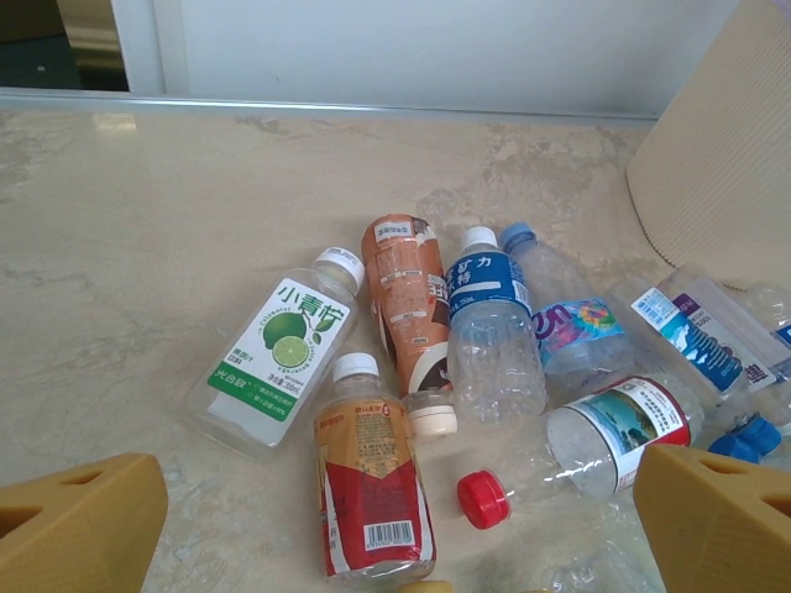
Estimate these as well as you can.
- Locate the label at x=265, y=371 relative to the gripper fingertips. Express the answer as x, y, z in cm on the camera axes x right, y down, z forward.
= -7.7, 1.3, 20.1
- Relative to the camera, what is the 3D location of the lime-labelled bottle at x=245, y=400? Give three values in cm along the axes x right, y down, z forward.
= -8.4, 6.3, 28.0
